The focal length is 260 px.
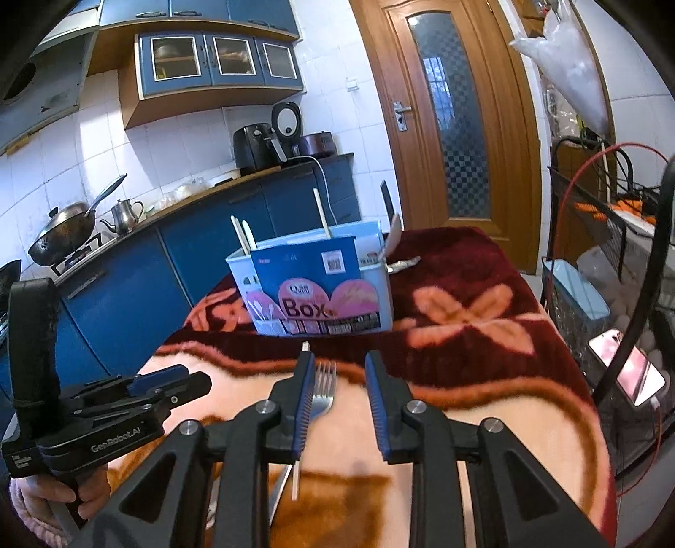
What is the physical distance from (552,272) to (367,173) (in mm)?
1348

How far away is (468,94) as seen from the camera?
92.0 cm

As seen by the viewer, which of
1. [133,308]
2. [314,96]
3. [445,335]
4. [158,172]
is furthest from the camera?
[314,96]

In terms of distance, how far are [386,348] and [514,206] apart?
1372 millimetres

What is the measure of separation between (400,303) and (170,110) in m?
1.388

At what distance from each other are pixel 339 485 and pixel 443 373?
0.443ft

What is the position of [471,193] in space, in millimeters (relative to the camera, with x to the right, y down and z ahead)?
(745, -558, 1238)

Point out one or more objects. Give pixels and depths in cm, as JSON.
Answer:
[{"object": "door", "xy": [460, 110], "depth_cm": 99.8}]

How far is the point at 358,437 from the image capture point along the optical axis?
184mm

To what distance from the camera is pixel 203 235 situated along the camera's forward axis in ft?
2.559

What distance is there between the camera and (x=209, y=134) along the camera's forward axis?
114.6cm

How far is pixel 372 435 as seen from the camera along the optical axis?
0.604 feet

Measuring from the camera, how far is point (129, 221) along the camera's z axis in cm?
81.6

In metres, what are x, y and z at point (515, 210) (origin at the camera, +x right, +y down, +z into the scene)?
(0.986, -0.459, 1.137)

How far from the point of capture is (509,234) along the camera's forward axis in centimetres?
122.4

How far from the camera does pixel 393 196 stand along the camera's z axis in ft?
4.939

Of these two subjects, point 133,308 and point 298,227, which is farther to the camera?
point 298,227

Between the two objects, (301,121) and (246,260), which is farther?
(301,121)
